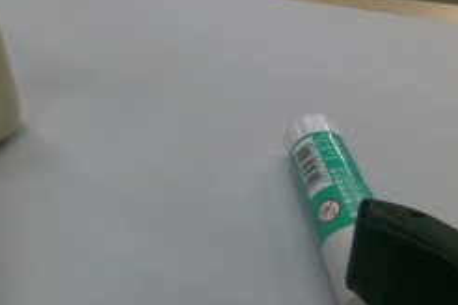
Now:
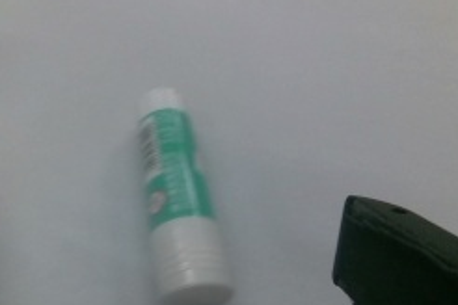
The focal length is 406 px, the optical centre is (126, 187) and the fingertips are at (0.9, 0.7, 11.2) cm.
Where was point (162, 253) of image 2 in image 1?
[339, 260]
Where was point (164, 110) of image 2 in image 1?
[321, 132]
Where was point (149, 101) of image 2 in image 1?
[304, 125]
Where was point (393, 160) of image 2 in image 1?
out of view
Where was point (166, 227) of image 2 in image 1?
[342, 233]
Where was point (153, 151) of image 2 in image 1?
[317, 166]
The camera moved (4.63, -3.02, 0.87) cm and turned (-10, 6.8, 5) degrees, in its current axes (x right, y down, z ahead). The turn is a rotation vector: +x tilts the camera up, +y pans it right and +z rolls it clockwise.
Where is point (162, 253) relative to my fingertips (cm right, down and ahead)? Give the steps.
Same point in image 1: (339, 260)
Lens distortion: small
Corrected for the turn = (339, 260) rotated by (10, -6.8, -5) degrees = (281, 171)
Shift in x = 281 − 162 = 119 px
Pixels from centre = 281 − 126 = 155 px
Depth = (focal length × move right − pixels from centre × move ahead) / shift = (406 × 4.63 − 155 × 0.87) / 119 = (1879.78 − 134.85) / 119 = 1744.93 / 119 = 14.7 cm
Right of the camera = (x − centre x) × depth / focal length = (162 − 126) × 14.7 / 406 = 1.3 cm
Down from the camera = (y − centre y) × depth / focal length = (253 − 187) × 14.7 / 406 = 2.4 cm
From the fingertips = (right, down, depth) − fingertips = (1.3, 2.4, 14.7) − (0.9, 0.7, 11.2) = (0.4, 1.7, 3.5) cm
Is that point where the fingertips would close? no
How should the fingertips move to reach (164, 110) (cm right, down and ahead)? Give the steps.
Same point in image 1: (321, 132)
Lens distortion: small
Corrected for the turn = (321, 132) rotated by (10, -6.8, -5) degrees = (263, 47)
Shift in x = 263 − 164 = 99 px
Pixels from centre = 263 − 126 = 137 px
Depth = (focal length × move right − pixels from centre × move ahead) / shift = (406 × 4.63 − 137 × 0.87) / 99 = (1879.78 − 119.19) / 99 = 1760.59 / 99 = 17.8 cm
Right of the camera = (x − centre x) × depth / focal length = (164 − 126) × 17.8 / 406 = 1.7 cm
Down from the camera = (y − centre y) × depth / focal length = (110 − 187) × 17.8 / 406 = -3.4 cm
From the fingertips = (right, down, depth) − fingertips = (1.7, -3.4, 17.8) − (0.9, 0.7, 11.2) = (0.8, -4.1, 6.6) cm
Is that point where the fingertips would close? no
